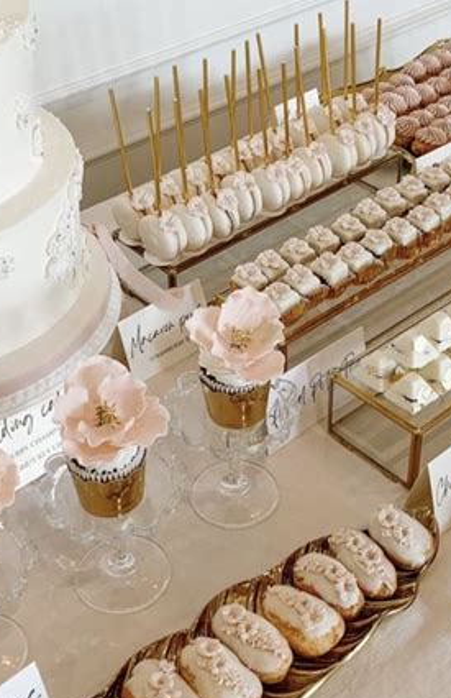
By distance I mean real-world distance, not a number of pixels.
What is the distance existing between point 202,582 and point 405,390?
0.92 feet

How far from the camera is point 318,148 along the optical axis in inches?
56.4

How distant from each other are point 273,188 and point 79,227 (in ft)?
1.15

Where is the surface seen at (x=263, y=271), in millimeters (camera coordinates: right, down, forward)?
(43, -88, 1229)

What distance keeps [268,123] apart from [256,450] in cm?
61

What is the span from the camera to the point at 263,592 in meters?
0.93

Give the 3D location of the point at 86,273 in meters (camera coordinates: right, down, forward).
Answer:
(-0.15, -0.08, 1.13)

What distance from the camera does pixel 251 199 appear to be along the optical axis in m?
1.35

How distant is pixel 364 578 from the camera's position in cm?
92

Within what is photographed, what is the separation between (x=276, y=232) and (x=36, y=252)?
17.5 inches

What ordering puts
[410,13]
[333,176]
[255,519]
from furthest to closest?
[410,13] → [333,176] → [255,519]

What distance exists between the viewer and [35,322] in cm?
103

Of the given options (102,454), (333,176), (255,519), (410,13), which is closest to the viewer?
(102,454)

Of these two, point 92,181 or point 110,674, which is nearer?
point 110,674

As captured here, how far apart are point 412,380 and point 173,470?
10.1 inches

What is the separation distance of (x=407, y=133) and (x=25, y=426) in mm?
778

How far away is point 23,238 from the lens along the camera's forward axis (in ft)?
3.20

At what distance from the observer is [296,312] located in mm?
1191

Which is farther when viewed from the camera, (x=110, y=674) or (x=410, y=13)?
(x=410, y=13)

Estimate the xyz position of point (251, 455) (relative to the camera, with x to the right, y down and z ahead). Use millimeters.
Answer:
(26, 107, 1076)

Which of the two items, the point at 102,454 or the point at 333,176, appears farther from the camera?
the point at 333,176

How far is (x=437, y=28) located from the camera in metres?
2.15

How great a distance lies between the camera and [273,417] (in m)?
1.09
